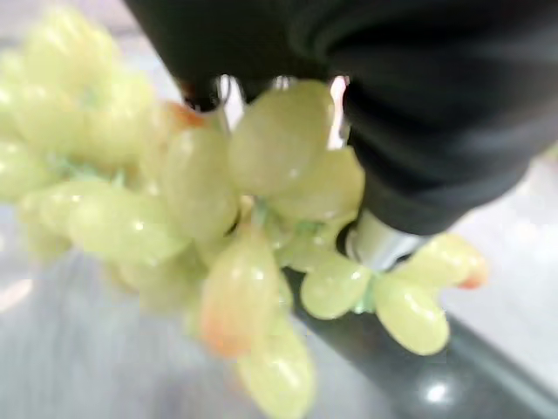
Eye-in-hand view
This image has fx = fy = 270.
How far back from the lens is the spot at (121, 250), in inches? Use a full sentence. The spot at (121, 250) sits 3.6 in from the camera.
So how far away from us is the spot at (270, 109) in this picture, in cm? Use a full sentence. The spot at (270, 109) is at a depth of 7.4 cm.
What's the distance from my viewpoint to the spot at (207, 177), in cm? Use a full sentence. From where the picture was taken, the spot at (207, 177) is about 8.1 cm away.
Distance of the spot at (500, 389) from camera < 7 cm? No
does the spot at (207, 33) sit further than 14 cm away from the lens No
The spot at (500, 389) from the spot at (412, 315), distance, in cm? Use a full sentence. The distance from the spot at (500, 389) to the spot at (412, 315) is 10.4 cm.
